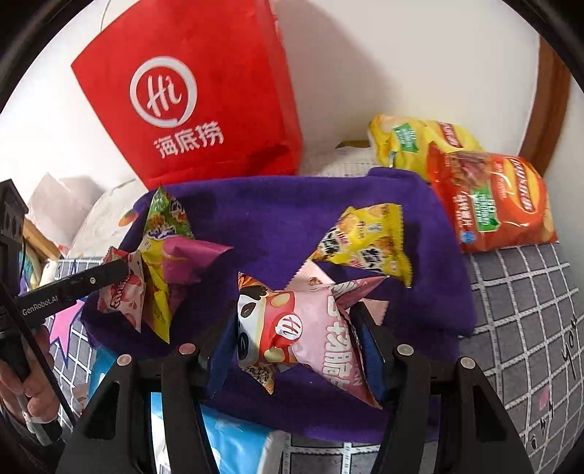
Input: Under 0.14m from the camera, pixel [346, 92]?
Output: No.
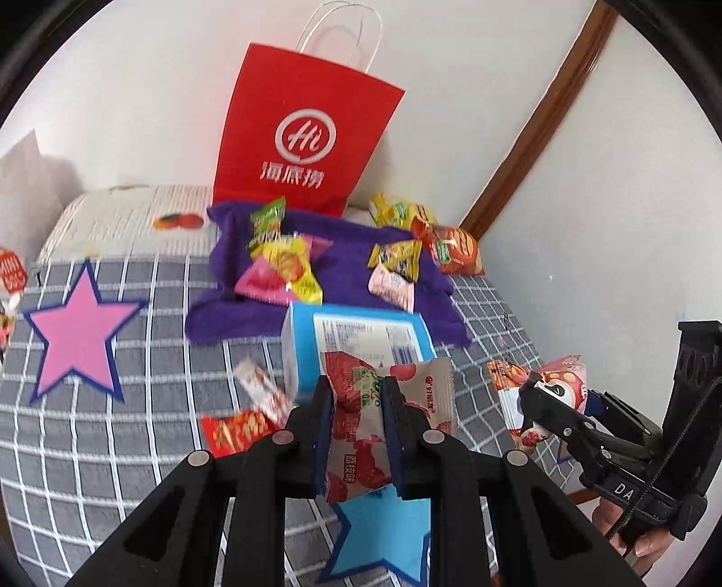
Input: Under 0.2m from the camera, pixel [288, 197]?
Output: No.
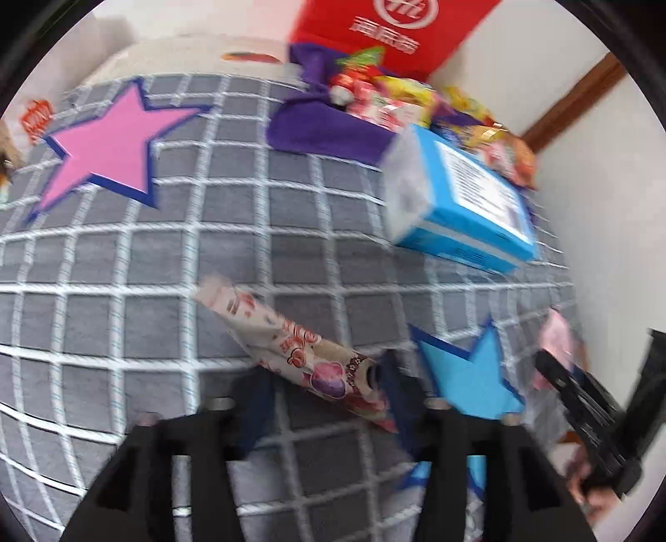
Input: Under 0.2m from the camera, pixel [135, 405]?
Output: Yes.
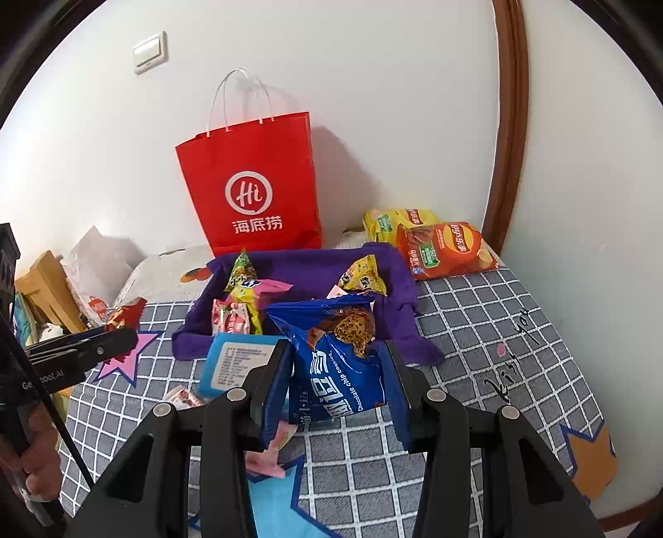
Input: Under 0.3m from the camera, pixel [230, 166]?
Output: No.
